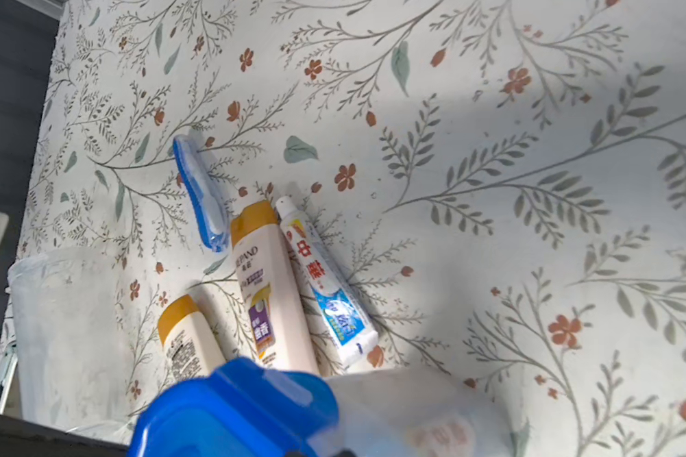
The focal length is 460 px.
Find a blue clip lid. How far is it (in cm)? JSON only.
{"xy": [218, 431], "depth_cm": 11.8}
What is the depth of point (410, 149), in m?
0.264
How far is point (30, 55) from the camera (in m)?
0.654
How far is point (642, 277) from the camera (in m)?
0.189
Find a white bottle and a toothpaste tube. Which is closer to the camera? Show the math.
White bottle: pixel (264, 271), depth ≈ 28.4 cm
Toothpaste tube: pixel (355, 337), depth ≈ 25.7 cm
Compare the depths: 25.7 < 28.4
Closer: toothpaste tube
